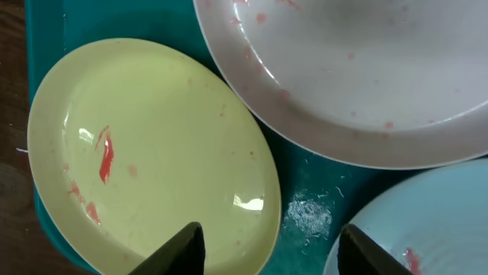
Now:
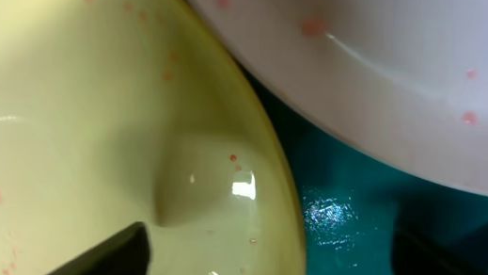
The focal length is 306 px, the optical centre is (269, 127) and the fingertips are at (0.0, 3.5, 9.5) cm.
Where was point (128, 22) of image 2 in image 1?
[206, 92]
